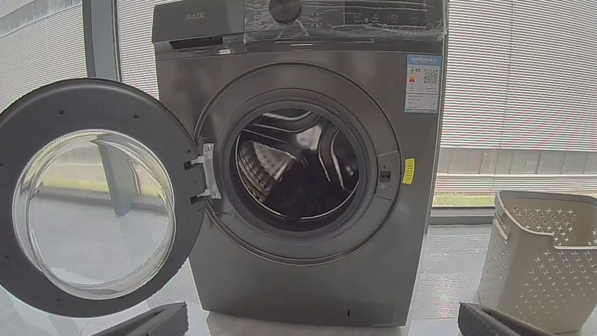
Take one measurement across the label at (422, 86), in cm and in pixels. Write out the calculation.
Real size ≈ 10.9 cm
Opposite edges: (421, 112), (425, 54)
Size in pixels = √((425 − 421)² + (112 − 54)²) = 58 px
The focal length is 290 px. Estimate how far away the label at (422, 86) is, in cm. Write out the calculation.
Distance from the camera = focal length × real size / size in pixels = 290 × 10.9 / 58 = 54.5 cm
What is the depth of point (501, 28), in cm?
99.5
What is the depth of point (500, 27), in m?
0.995
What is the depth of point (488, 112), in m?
1.121
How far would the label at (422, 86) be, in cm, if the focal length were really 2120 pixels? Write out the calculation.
Distance from the camera = focal length × real size / size in pixels = 2120 × 10.9 / 58 = 398.4 cm
